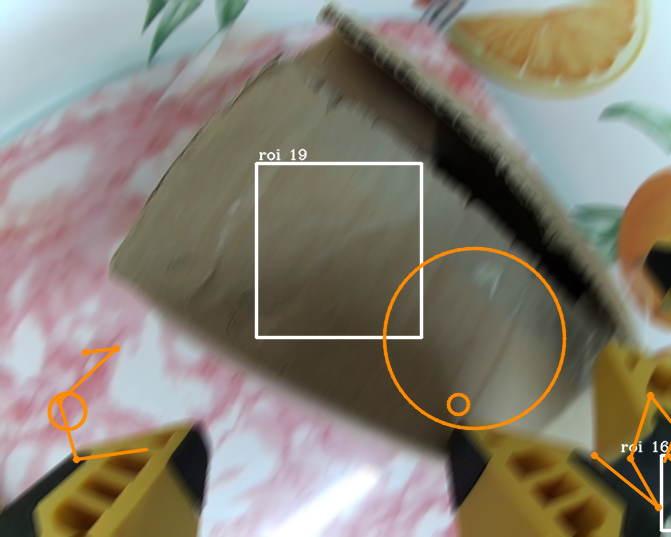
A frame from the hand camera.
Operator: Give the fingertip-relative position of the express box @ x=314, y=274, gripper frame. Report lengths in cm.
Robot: I'd say 0.3 cm right, 4.5 cm up and 1.0 cm forward.
